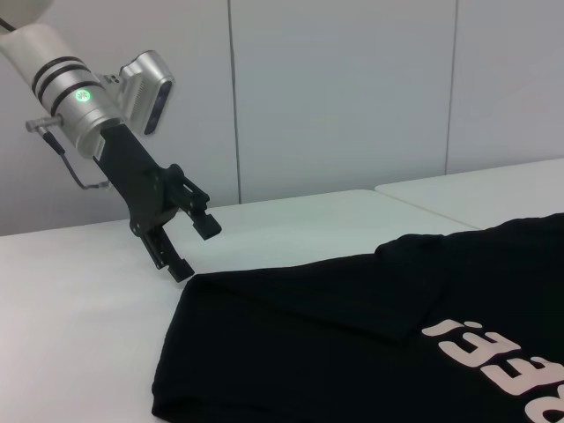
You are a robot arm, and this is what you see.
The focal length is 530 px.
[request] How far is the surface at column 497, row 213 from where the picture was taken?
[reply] The distance between the lens and the surface at column 497, row 213 is 72.4 cm.
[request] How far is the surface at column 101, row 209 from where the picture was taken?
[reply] The distance between the lens and the surface at column 101, row 209 is 80.8 cm.
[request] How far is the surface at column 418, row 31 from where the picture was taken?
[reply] The distance between the lens and the surface at column 418, row 31 is 89.7 cm.
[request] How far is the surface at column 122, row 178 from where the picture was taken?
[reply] The distance between the lens and the surface at column 122, row 178 is 48.7 cm.
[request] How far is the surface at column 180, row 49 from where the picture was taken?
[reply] The distance between the lens and the surface at column 180, row 49 is 78.7 cm.
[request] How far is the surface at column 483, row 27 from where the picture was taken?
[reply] The distance between the lens and the surface at column 483, row 27 is 93.3 cm.
